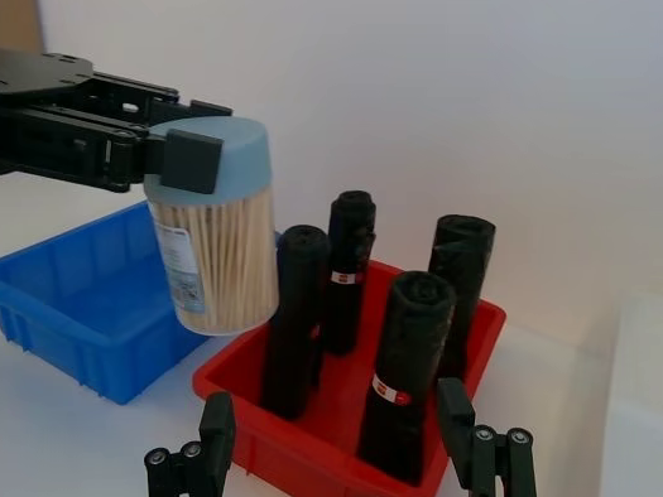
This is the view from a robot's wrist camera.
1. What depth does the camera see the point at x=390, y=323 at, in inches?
That's 12.0in.
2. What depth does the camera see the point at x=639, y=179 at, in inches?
That's 17.9in.
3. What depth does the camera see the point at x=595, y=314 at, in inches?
That's 20.5in.
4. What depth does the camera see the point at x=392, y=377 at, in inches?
That's 12.5in.
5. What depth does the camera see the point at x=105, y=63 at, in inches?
That's 29.0in.
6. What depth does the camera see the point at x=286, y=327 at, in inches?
That's 14.1in.
